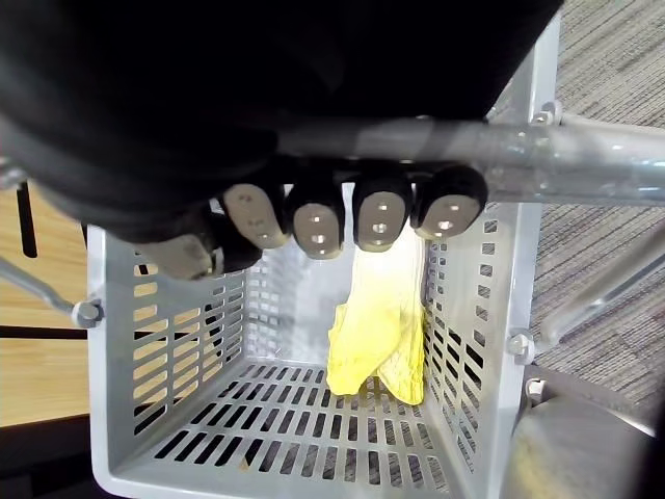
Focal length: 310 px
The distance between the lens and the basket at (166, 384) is 24.3 cm.
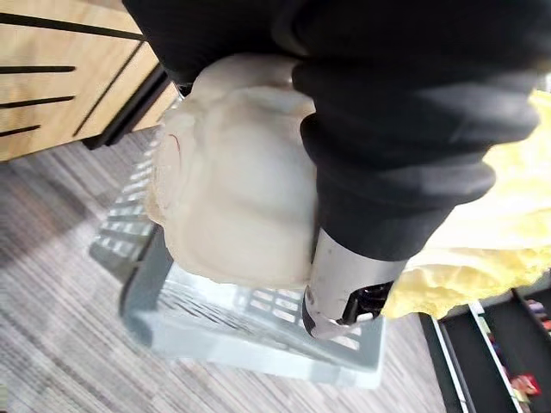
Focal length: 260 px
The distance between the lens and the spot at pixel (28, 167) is 55.8 cm.
